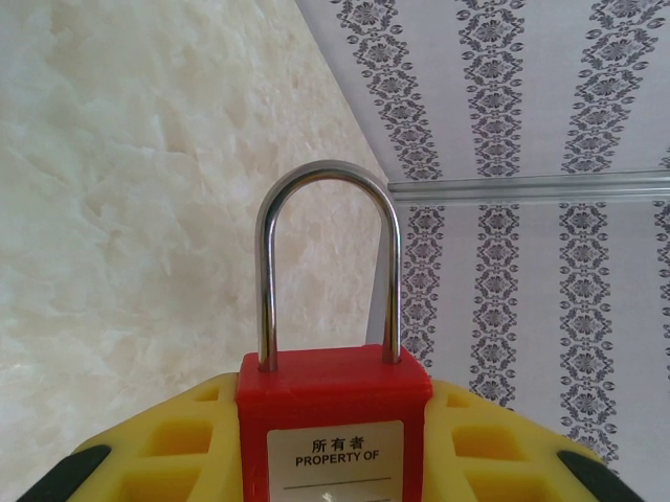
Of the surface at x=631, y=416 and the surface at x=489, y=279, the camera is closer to the surface at x=631, y=416.
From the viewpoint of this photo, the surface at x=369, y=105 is 0.626 meters away.
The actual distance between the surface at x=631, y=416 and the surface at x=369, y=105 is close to 0.594 meters.
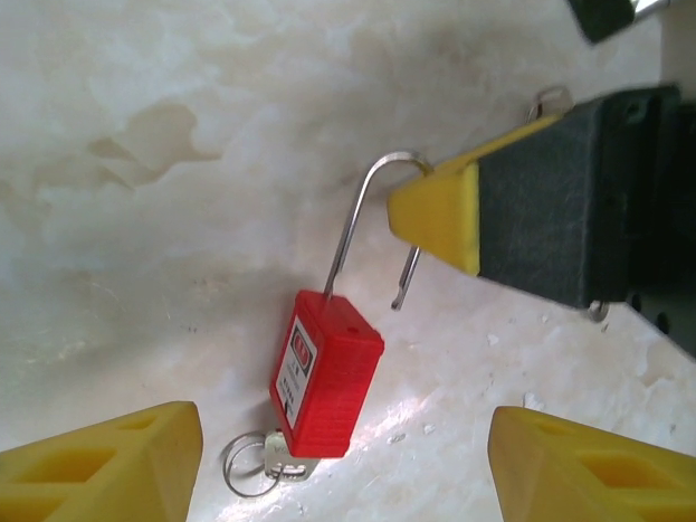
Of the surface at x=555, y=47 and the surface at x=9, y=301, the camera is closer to the surface at x=9, y=301.
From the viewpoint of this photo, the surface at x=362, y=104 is 0.201 meters away.
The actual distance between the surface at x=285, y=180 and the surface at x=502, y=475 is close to 0.134 meters.
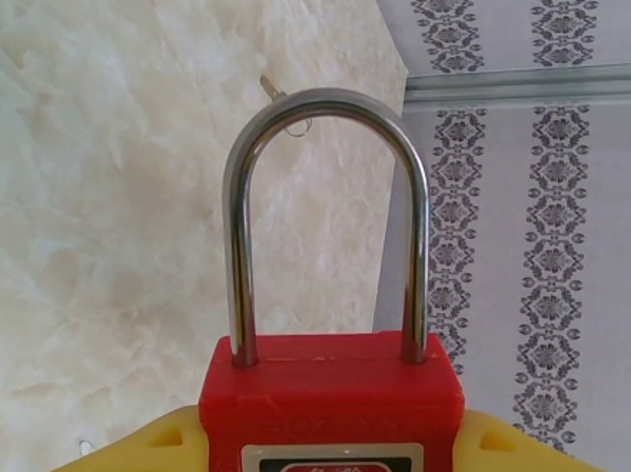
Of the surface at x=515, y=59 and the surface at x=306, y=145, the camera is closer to the surface at x=306, y=145.
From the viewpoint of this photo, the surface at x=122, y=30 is 0.289 meters away.
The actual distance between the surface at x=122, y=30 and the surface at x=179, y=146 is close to 0.072 meters.
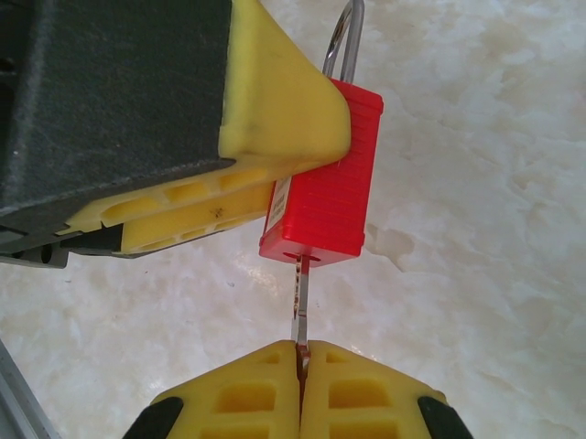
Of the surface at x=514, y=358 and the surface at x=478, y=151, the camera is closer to the surface at x=514, y=358.
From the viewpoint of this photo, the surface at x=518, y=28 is 0.321 meters away.
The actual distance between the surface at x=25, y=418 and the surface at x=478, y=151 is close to 0.430 meters.
